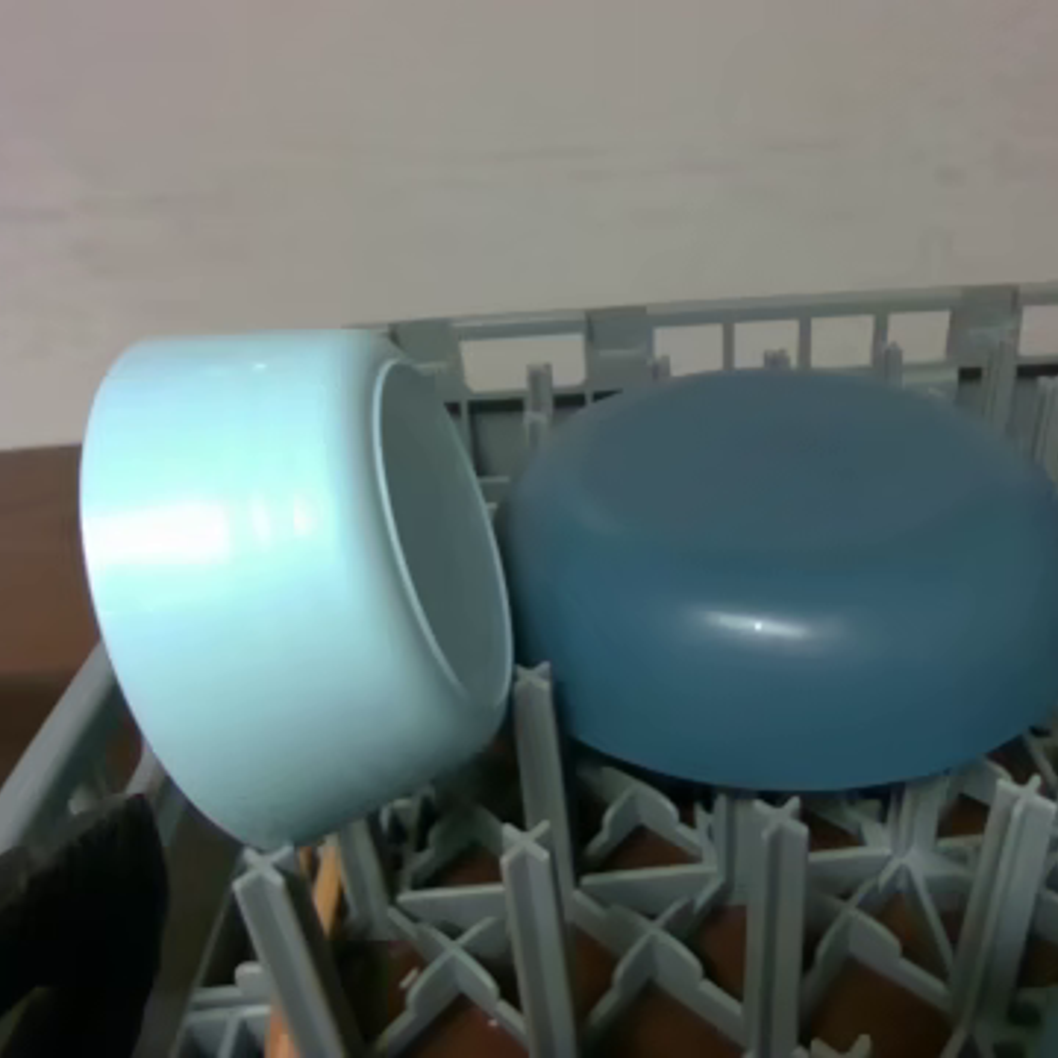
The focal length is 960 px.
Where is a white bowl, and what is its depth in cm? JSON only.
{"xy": [289, 539], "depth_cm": 16.5}
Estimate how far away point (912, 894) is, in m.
0.273
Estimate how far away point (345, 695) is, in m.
0.173
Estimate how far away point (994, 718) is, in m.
0.248
